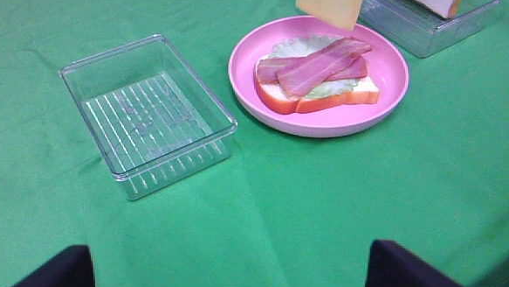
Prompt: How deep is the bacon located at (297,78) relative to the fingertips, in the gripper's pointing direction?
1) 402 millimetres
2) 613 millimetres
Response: 1) 402 millimetres

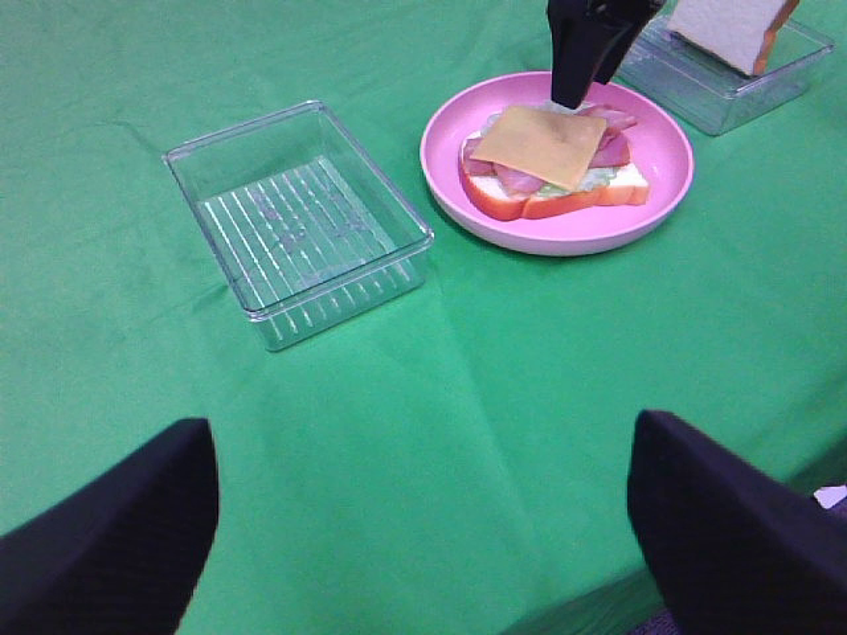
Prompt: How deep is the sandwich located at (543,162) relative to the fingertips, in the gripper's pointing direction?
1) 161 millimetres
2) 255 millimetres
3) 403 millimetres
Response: 3) 403 millimetres

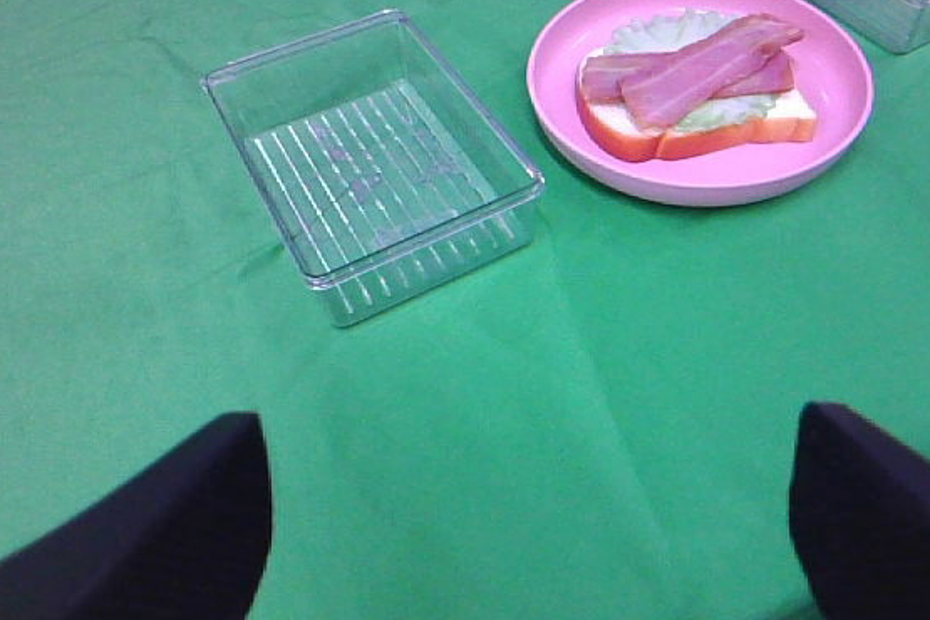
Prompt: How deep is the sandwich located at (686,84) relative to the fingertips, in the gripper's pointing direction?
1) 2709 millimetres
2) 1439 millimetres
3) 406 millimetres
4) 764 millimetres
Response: 3) 406 millimetres

